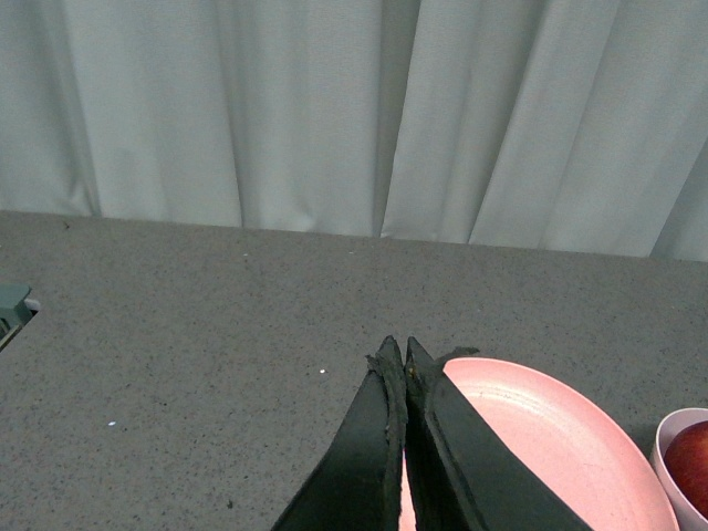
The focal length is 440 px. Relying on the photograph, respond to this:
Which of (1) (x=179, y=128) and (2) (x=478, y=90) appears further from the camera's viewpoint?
(1) (x=179, y=128)

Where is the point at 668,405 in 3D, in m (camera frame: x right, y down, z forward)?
(0.308, 0.130, 0.426)

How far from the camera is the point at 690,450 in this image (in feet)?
1.046

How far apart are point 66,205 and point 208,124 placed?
0.261 meters

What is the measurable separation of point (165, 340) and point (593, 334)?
0.469 meters

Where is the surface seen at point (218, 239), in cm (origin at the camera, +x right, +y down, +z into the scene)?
(-18.4, -4.5, 60.3)

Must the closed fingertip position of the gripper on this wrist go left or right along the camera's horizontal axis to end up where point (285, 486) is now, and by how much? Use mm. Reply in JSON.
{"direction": "left", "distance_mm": 62}

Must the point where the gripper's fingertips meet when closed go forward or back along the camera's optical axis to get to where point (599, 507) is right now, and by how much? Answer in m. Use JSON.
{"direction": "forward", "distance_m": 0.228}

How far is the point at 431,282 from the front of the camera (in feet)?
1.831

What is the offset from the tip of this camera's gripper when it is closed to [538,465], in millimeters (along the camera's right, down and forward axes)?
(140, 138, 253)

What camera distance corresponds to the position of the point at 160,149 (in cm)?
57.1

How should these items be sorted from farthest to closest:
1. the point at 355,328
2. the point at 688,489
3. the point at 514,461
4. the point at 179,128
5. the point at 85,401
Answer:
the point at 179,128 > the point at 355,328 > the point at 85,401 > the point at 688,489 > the point at 514,461

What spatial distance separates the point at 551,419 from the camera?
38.7cm

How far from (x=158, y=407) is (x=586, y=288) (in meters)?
0.519

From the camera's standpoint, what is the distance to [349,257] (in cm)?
58.9

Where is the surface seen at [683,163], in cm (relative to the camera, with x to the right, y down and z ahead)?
(42.1, -14.0, 55.8)

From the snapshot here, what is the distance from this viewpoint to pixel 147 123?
0.551 meters

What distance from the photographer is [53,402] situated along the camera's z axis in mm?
387

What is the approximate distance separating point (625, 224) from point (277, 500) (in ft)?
1.881

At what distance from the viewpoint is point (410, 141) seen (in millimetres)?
538

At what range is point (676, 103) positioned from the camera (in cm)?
50.8

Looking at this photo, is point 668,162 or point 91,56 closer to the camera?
point 91,56

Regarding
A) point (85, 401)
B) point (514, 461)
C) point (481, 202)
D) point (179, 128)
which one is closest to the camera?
point (514, 461)

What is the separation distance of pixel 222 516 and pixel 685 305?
23.05 inches

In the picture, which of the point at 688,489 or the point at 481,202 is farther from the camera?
the point at 481,202

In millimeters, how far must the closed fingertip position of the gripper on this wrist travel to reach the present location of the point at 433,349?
375

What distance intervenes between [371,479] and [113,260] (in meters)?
0.582
